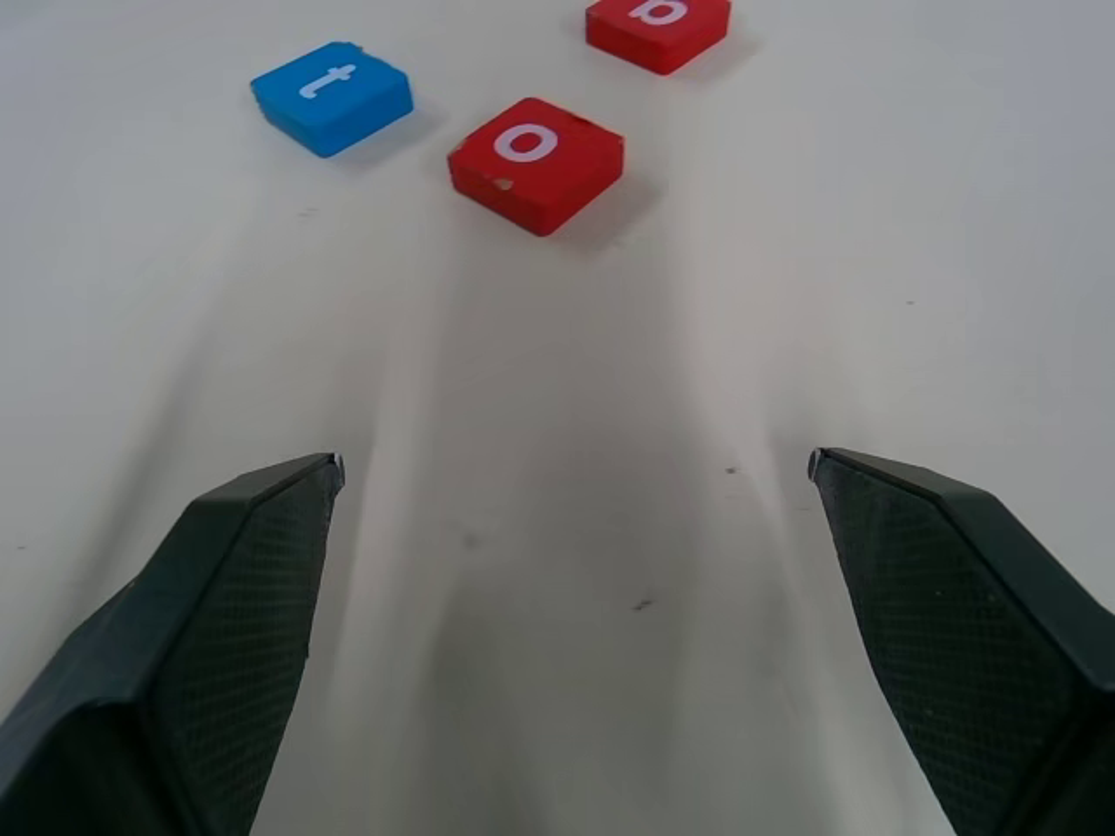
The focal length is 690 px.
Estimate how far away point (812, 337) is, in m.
0.139
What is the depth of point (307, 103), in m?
0.179
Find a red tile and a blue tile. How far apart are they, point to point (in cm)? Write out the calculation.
Red tile: at (540, 161), depth ~ 16.2 cm
Blue tile: at (338, 94), depth ~ 18.1 cm
Gap in the image plane ~ 5.9 cm
Depth gap = 18.1 - 16.2 = 1.9 cm
Straight-line distance = sqrt(gap in the image plane**2 + depth gap**2) = sqrt(5.9**2 + 1.9**2) = 6.2 cm
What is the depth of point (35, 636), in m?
0.113
